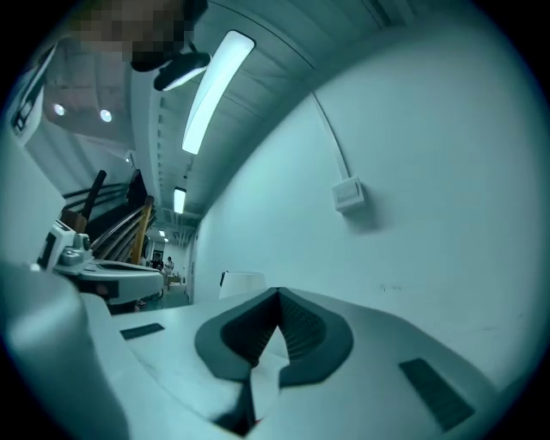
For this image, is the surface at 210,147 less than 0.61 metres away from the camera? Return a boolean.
False
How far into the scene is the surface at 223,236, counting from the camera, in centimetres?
Its depth is about 127.1 centimetres.
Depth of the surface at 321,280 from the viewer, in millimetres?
It's 393 millimetres away.
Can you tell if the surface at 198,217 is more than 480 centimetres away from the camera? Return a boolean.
False
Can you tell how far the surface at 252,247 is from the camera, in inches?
The surface at 252,247 sits about 30.6 inches away.
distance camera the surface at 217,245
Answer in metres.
Approximately 1.391 metres.
